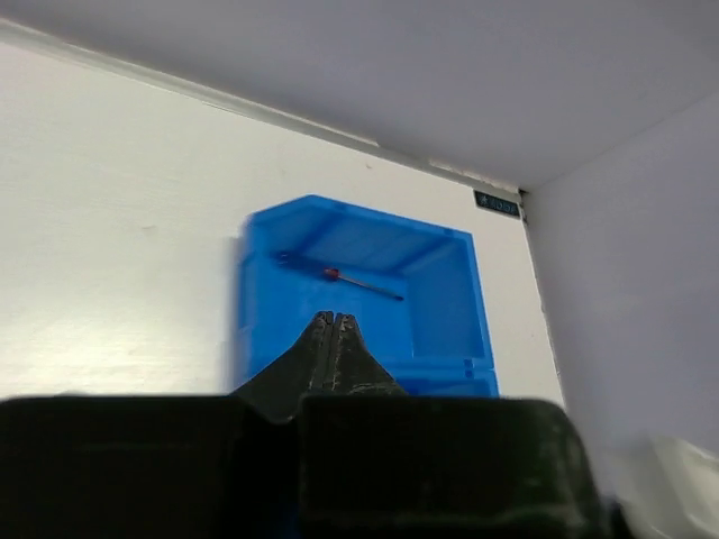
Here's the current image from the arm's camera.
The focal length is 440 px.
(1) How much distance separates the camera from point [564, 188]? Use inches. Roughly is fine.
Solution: Its depth is about 31 in.
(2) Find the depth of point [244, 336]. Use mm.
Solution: 402 mm from the camera.
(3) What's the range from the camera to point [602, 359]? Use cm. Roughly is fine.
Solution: That's 68 cm.
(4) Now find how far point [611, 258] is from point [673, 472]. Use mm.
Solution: Estimated: 603 mm.
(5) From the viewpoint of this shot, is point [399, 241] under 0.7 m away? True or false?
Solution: true
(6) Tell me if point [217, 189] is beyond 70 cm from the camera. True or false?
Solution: false
